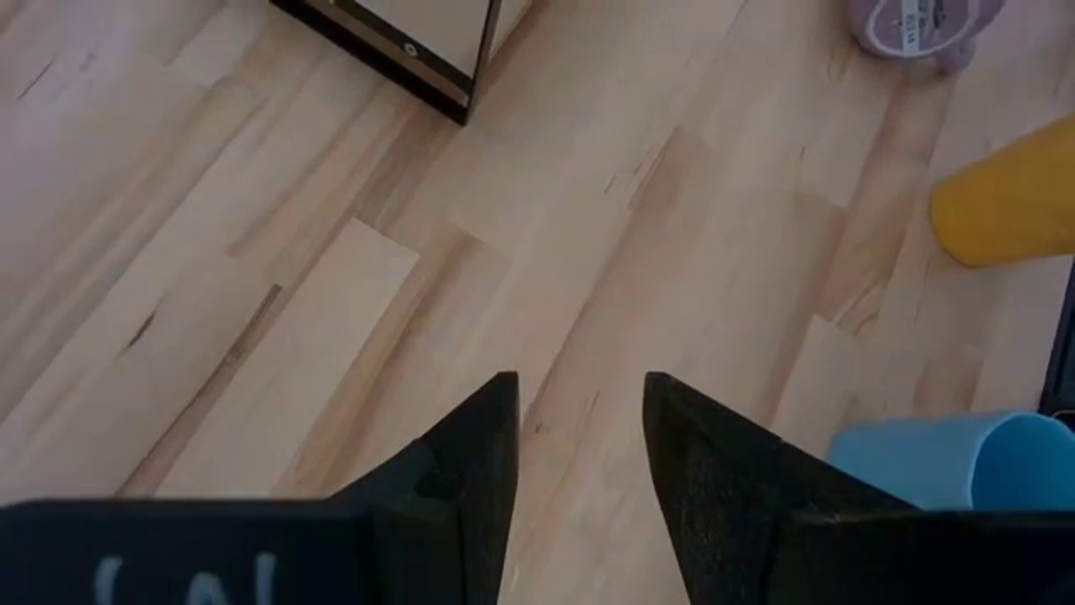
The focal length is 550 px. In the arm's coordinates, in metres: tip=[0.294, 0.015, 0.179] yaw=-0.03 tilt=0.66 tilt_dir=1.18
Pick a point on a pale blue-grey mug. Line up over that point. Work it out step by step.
Pale blue-grey mug: pixel (946, 481)
Where the gripper would land: (467, 434)
Error right in the picture ≈ 0.213 m
Error up in the picture ≈ -0.024 m
Picture right, in the arm's axes = (cos(yaw), sin(yaw)) = (cos(-0.03), sin(-0.03)) = (1.000, -0.030)
Picture up, in the arm's axes = (-sin(yaw), cos(yaw)) = (0.030, 1.000)
Move = error right · picture right + error up · picture up = 0.213 · (1.000, -0.030) + (-0.024) · (0.030, 1.000) = (0.212, -0.030) m
Target = tip + move = (0.294, 0.015) + (0.212, -0.030) = (0.506, -0.015) m
Length of the move = √(0.212² + (-0.030)²) = 0.214 m
Lined up before the move (within 0.02 m)? 0.214 ≥ 0.02, so no
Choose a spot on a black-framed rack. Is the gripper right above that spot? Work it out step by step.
Black-framed rack: pixel (372, 32)
Where the gripper would land: (467, 434)
Error right in the picture ≈ -0.061 m
Error up in the picture ≈ 0.196 m
Picture right, in the arm's axes = (cos(yaw), sin(yaw)) = (cos(-0.03), sin(-0.03)) = (1.000, -0.030)
Picture up, in the arm's axes = (-sin(yaw), cos(yaw)) = (0.030, 1.000)
Move = error right · picture right + error up · picture up = -0.061 · (1.000, -0.030) + 0.196 · (0.030, 1.000) = (-0.055, 0.198) m
Target = tip + move = (0.294, 0.015) + (-0.055, 0.198) = (0.239, 0.213) m
Length of the move = √((-0.055)² + 0.198²) = 0.205 m
Lined up (within 0.02 m)? 0.205 ≥ 0.02, so no
